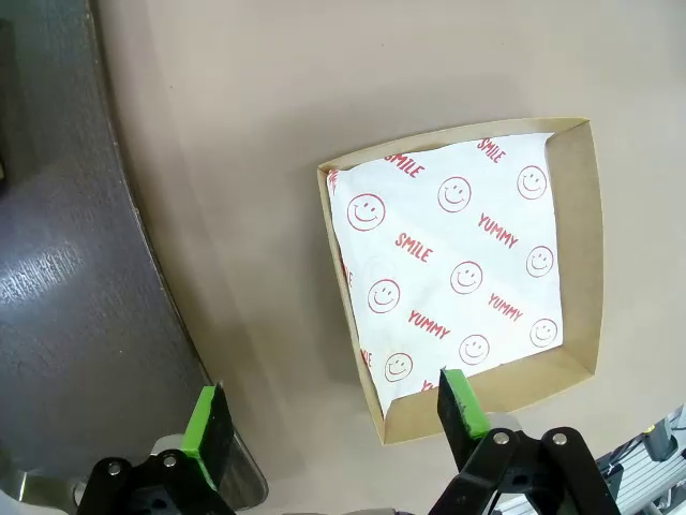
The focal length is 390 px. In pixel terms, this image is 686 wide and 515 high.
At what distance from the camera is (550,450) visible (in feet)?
0.266

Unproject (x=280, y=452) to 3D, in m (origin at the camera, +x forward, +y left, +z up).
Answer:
(0.221, 0.039, -0.118)

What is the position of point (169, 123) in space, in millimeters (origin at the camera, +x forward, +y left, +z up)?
(169, 84, 68)

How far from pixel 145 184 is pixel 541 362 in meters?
0.244

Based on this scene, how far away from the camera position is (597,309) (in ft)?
0.598

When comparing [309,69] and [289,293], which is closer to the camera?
[309,69]

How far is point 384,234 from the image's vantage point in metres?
0.186

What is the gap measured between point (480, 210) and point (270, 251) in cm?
10.8

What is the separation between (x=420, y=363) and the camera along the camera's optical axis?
209mm

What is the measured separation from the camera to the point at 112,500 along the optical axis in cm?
6.7

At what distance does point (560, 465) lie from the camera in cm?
7.5

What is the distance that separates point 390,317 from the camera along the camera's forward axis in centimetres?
20.0

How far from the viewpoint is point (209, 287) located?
191 millimetres

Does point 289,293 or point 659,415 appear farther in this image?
point 659,415

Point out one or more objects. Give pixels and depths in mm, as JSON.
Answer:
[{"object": "dark tray", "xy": [64, 268], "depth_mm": 180}, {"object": "empty lined box", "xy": [461, 268], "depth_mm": 196}]

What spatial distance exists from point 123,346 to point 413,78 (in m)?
0.210

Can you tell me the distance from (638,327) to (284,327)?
0.242 m
